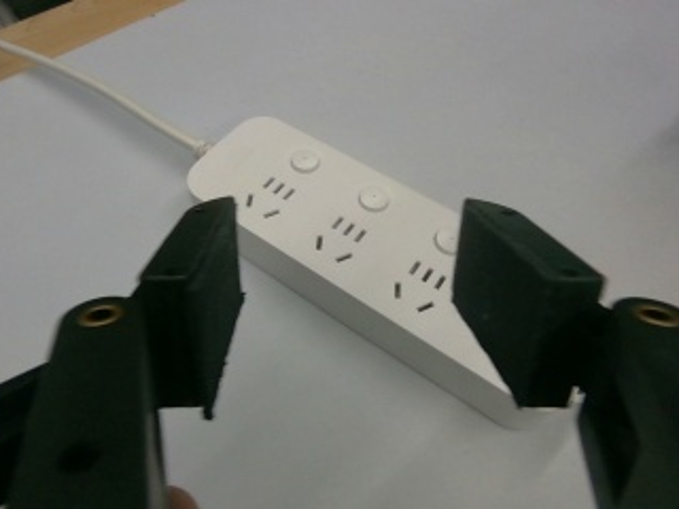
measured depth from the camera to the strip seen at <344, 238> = 9 inches
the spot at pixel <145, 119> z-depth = 11 inches
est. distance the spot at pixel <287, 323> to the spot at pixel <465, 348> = 3 inches
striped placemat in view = false
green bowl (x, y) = not visible
